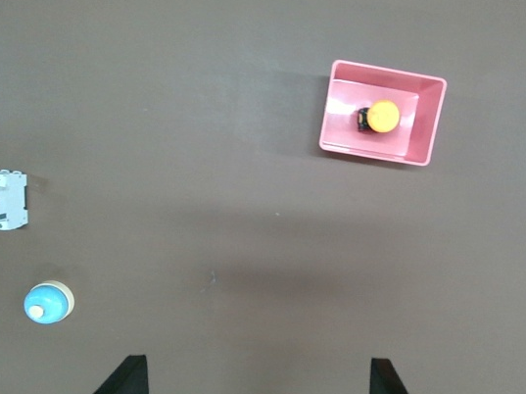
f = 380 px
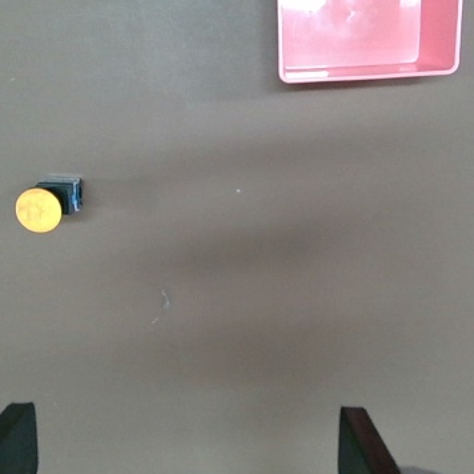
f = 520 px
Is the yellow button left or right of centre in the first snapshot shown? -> right
